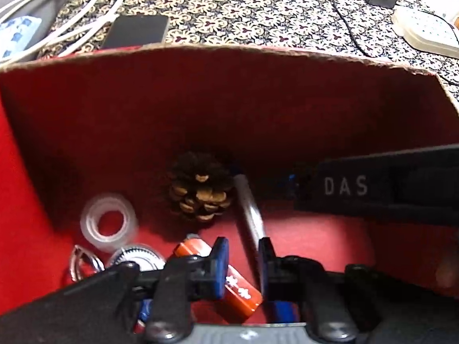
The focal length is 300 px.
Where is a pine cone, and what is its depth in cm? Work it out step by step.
Position in the image: (201, 189)
Opposite edges: (201, 153), (201, 221)
Size in pixels = 221 − 153 = 68 px
Physical size ≈ 4.6 cm
Depth = focal length × physical size / size in pixels = 300 × 4.6 / 68 = 20.3 cm
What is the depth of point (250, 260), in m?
0.208
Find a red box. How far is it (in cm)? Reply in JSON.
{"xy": [67, 130], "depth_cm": 15.9}
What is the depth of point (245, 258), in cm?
20.7
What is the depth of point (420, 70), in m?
0.166
